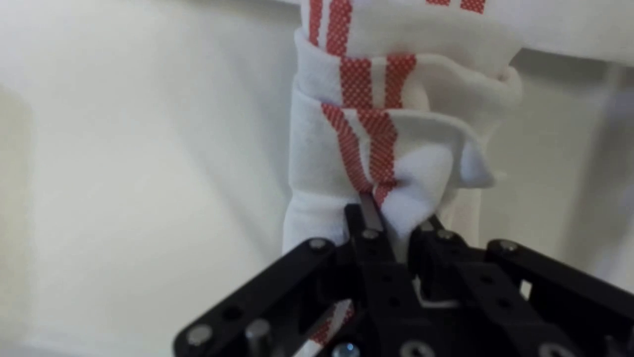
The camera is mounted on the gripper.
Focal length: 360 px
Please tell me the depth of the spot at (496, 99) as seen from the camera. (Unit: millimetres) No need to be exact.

Roughly 136 mm from the viewpoint.

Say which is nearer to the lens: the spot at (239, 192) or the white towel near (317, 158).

The nearer one is the white towel near (317, 158).

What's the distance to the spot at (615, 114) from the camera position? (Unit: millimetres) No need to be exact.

Its depth is about 166 mm.

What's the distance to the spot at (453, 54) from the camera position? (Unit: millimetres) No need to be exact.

Close to 133 mm.

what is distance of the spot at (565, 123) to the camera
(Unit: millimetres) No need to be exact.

Approximately 170 mm.

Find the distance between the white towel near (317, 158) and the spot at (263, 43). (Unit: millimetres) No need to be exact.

roughly 67 mm

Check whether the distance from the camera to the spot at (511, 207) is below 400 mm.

yes

